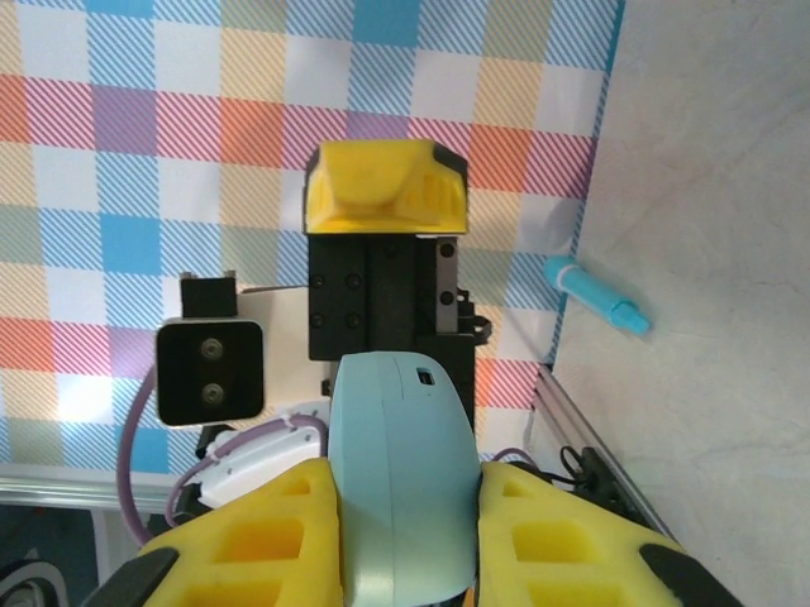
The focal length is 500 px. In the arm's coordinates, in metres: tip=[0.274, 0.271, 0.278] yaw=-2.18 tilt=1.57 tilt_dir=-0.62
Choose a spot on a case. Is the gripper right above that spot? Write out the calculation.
Case: pixel (403, 481)
Going straight down, the gripper lands: right of the picture
Offset right in the picture ≈ 0.012 m (measured in the arm's xy plane; from this camera angle, the point appears left of the landing spot)
Offset up in the picture ≈ -0.008 m
Picture right, in the arm's axes = (cos(yaw), sin(yaw)) = (cos(-2.18), sin(-2.18)) = (-0.572, -0.820)
Picture up, in the arm's axes = (-sin(yaw), cos(yaw)) = (0.820, -0.572)
Move = offset right × picture right + offset up × picture up = 0.012 × (-0.572, -0.820) + (-0.008) × (0.820, -0.572) = (-0.013, -0.005) m
Goal = tip + move = (0.274, 0.271) + (-0.013, -0.005) = (0.261, 0.266) m
Distance to move = √((-0.013)² + (-0.005)²) = 0.014 m
Lined up (within 0.02 m)? 0.014 < 0.02, so yes
